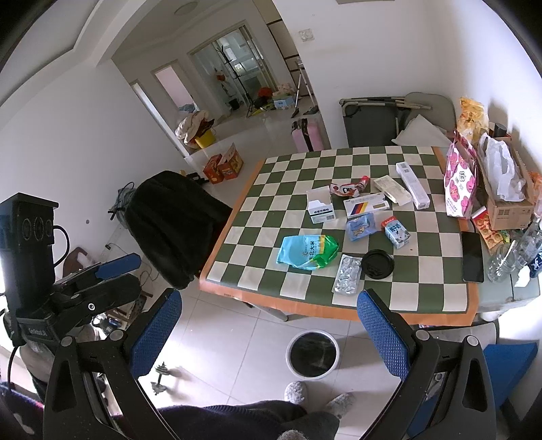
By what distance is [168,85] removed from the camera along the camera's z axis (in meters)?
3.166

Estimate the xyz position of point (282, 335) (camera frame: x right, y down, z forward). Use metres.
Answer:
(0.078, 0.659, 1.194)

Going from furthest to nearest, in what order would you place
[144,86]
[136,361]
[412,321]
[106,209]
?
[144,86] → [106,209] → [412,321] → [136,361]

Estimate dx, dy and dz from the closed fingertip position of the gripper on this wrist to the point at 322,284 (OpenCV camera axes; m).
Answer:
(0.142, 0.111, 0.416)

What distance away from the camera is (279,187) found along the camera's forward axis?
873mm

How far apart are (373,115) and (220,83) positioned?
4.633 metres

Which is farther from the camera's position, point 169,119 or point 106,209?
point 169,119

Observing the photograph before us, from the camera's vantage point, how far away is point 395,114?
1.035m

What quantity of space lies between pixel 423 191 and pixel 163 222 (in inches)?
48.15

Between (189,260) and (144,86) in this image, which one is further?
(144,86)

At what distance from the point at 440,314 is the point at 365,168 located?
0.599m

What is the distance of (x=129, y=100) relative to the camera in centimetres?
180.4

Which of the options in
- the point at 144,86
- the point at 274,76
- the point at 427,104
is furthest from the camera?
the point at 274,76

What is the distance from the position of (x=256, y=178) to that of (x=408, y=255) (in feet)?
2.428

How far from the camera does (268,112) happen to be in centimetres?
356.7

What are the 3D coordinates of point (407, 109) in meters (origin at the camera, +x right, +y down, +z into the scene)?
(0.909, -0.801, 0.990)

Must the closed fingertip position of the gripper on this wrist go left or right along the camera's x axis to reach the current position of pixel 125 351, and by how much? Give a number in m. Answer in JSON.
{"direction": "left", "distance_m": 0.061}

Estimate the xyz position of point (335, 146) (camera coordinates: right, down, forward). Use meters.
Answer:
(0.559, -0.709, 1.625)

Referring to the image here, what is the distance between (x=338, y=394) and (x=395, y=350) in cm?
119.1

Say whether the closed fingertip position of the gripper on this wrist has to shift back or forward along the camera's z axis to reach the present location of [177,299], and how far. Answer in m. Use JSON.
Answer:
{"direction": "back", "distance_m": 0.025}

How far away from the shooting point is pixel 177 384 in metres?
1.176

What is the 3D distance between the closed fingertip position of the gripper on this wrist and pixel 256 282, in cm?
52.0

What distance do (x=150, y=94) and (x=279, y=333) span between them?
4254 millimetres

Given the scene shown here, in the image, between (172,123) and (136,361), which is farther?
(172,123)

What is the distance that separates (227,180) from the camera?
253.3cm

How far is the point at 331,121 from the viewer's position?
1.432 meters

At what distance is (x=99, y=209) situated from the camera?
168.4 centimetres
